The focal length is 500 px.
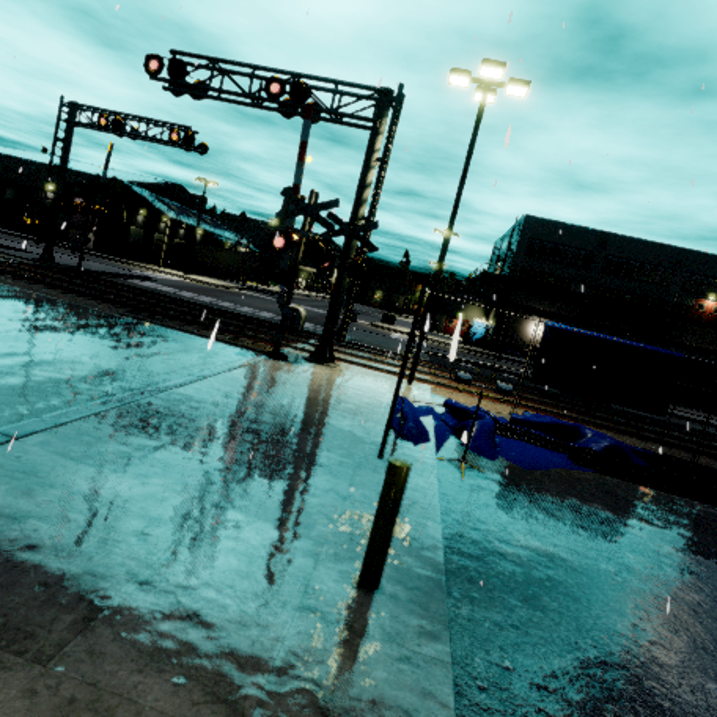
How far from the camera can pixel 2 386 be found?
800 centimetres

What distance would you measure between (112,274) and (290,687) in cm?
3320

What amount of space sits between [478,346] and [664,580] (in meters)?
43.3

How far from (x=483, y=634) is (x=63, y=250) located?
171 ft

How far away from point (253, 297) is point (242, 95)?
30.9 m

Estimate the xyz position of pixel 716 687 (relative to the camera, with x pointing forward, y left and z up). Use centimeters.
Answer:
(482, -326, -301)

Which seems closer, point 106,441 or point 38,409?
point 106,441

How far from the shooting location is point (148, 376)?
10756 millimetres

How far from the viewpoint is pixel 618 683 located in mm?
4504

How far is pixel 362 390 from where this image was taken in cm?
1375

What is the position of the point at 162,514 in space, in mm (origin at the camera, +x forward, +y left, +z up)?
(4949, 1942, -1538)

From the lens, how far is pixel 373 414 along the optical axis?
1136 centimetres

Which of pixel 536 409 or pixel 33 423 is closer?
pixel 33 423

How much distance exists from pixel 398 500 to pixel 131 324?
47.7ft

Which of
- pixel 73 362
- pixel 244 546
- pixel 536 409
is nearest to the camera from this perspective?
pixel 244 546

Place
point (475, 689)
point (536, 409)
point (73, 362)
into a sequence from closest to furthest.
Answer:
1. point (475, 689)
2. point (73, 362)
3. point (536, 409)

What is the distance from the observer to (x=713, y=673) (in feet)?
16.5

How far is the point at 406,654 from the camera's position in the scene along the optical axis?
154 inches

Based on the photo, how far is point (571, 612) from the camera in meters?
5.46

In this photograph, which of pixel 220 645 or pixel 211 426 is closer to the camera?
pixel 220 645

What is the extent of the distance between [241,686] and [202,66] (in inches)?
694

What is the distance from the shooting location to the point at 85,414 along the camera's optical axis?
6939mm

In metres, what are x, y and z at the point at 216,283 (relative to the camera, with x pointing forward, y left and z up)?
(48.64, 14.03, 7.38)
